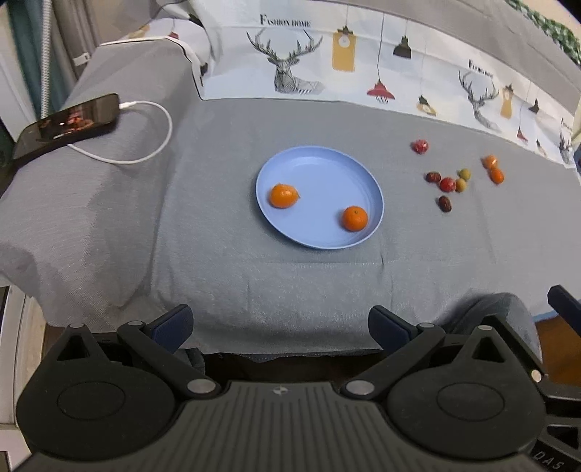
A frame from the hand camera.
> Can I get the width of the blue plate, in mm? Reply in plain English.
In reality, the blue plate is 201 millimetres wide.
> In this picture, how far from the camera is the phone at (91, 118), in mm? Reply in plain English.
The image puts the phone at (91, 118) at a depth of 245 millimetres.
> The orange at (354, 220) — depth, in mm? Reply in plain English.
The distance between the lens and the orange at (354, 220) is 381 millimetres.
